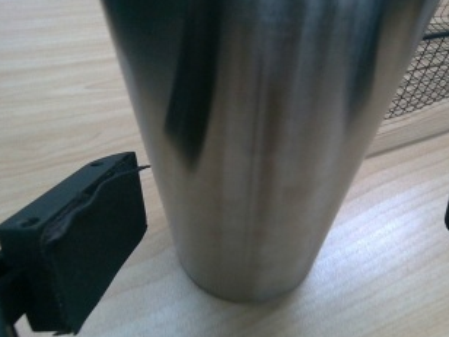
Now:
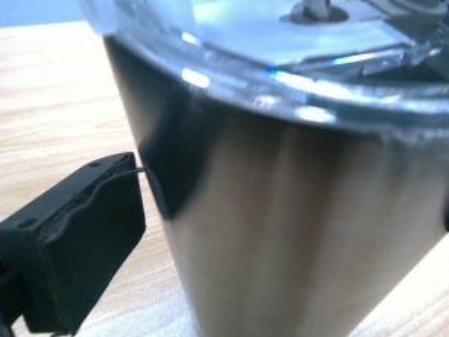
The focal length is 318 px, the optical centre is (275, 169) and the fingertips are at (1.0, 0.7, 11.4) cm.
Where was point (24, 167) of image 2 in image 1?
[18, 122]
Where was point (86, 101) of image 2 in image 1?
[78, 64]
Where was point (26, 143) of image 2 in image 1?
[19, 101]
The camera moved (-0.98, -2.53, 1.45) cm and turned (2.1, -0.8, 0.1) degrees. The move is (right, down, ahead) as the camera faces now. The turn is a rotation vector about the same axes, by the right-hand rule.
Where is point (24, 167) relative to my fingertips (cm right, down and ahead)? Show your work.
Same point in image 1: (18, 122)
Lens distortion: small
With the camera's turn undone = (18, 122) rotated by (-2.1, 0.8, -0.1) degrees = (26, 135)
Shift in y = 135 − 167 = -32 px
Pixels from centre = 135 − 169 = -34 px
Depth = (focal length × move down − pixels from centre × move ahead) / shift = (318 × (-2.53) − (-34) × 1.45) / (-32) = (-804.54 − (-49.3)) / (-32) = -755.24 / (-32) = 23.6 cm
Right of the camera ≈ -18.9 cm
Down from the camera ≈ -0.2 cm
Offset = (right, down, depth) − fingertips = (-18.9, -0.2, 23.6) − (1.0, 0.7, 11.4) = (-19.9, -0.9, 12.2) cm
Between the fingers? no
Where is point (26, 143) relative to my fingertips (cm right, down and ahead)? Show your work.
Same point in image 1: (19, 101)
Lens distortion: small
With the camera's turn undone = (19, 101) rotated by (-2.1, 0.8, -0.1) degrees = (28, 114)
Shift in y = 114 − 143 = -29 px
Pixels from centre = 114 − 169 = -55 px
Depth = (focal length × move down − pixels from centre × move ahead) / shift = (318 × (-2.53) − (-55) × 1.45) / (-29) = (-804.54 − (-79.75)) / (-29) = -724.79 / (-29) = 25.0 cm
Right of the camera ≈ -19.8 cm
Down from the camera ≈ -2.1 cm
Offset = (right, down, depth) − fingertips = (-19.8, -2.1, 25.0) − (1.0, 0.7, 11.4) = (-20.8, -2.8, 13.6) cm
Between the fingers? no
